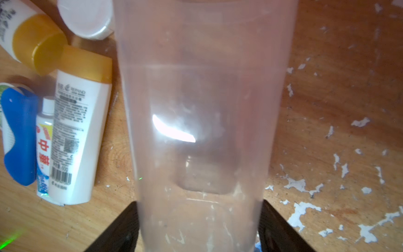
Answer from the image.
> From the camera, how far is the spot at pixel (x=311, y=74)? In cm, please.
Around 11.3 cm
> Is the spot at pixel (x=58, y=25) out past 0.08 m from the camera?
Yep
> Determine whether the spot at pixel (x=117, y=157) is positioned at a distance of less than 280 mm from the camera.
Yep
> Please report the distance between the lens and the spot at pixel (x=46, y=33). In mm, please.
Around 114 mm
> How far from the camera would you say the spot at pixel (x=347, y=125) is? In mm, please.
Around 116 mm
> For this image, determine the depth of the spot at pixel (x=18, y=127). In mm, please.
Around 132 mm
